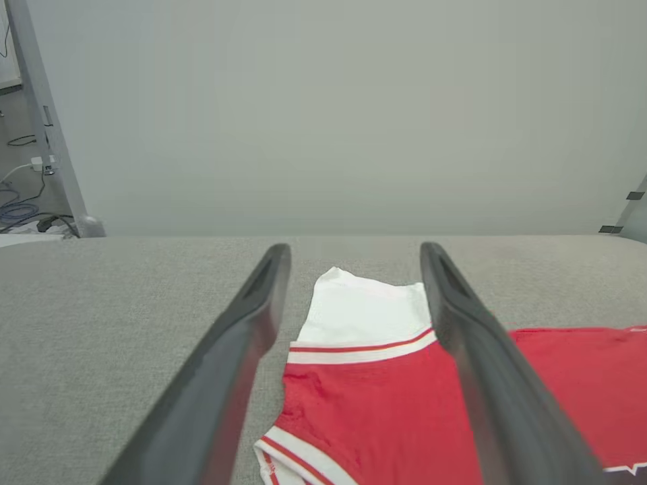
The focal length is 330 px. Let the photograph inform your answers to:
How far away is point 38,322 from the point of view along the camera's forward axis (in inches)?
11.85

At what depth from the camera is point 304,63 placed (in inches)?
20.98

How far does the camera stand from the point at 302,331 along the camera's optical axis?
0.986 feet

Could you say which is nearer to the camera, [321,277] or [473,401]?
[473,401]

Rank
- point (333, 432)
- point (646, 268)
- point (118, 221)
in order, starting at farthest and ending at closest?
point (118, 221), point (646, 268), point (333, 432)

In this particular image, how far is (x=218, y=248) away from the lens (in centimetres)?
41.7

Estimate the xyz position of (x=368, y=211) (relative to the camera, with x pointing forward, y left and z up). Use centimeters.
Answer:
(69.9, -9.8, 6.6)

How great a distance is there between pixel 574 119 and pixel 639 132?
16.6 centimetres

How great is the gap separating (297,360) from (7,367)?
0.23 metres

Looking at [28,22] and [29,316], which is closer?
[29,316]

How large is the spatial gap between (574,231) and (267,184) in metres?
0.73

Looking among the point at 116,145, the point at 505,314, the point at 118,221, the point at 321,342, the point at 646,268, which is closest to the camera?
the point at 321,342

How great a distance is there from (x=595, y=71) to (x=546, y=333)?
21.17 inches

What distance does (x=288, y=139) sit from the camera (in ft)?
1.98

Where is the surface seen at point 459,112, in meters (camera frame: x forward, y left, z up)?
(0.585, -0.253, 0.241)

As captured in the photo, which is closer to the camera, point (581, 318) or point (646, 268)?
point (581, 318)

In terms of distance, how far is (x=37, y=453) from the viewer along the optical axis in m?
0.21

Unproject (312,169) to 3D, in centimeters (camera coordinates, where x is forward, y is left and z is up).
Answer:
(64.0, 2.1, 14.4)

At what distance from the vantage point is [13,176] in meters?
1.35

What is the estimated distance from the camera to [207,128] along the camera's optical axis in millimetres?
589

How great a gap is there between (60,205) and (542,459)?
1.50 metres

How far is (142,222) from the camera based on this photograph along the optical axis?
2.279 feet

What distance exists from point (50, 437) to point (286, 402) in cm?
15.5
